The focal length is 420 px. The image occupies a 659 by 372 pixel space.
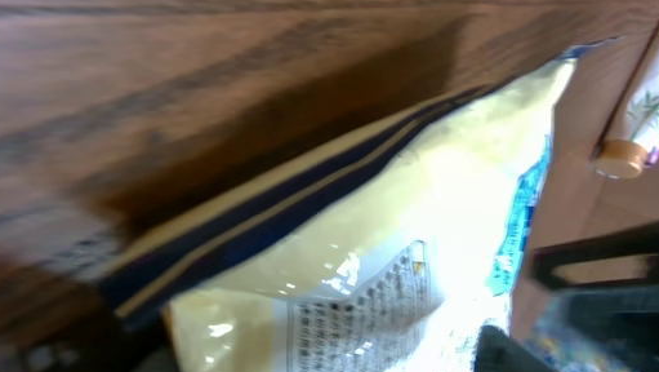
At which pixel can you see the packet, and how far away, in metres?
(383, 304), 0.099 metres

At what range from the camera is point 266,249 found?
80mm

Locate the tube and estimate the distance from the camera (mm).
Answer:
(642, 115), 471 mm

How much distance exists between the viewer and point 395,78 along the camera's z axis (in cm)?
12.2

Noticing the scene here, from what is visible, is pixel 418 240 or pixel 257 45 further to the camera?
pixel 418 240

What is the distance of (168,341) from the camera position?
0.081 m

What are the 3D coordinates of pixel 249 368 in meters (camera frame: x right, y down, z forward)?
(-0.016, 0.037, 0.083)

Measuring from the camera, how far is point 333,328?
0.301 ft

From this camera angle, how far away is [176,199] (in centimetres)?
8.0

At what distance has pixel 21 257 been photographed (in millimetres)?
63

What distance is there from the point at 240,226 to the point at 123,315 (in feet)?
0.089

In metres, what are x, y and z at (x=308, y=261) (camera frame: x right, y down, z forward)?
(-0.004, 0.015, 0.085)

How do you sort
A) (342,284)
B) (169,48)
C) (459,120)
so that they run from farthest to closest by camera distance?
(459,120) > (342,284) > (169,48)

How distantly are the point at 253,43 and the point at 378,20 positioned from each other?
4.0 centimetres

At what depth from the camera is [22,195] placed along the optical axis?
60mm

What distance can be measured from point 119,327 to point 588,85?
0.359 m

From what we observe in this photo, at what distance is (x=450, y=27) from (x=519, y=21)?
58 millimetres

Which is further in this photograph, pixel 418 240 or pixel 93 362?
pixel 418 240

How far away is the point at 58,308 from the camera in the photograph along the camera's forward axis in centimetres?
7.0
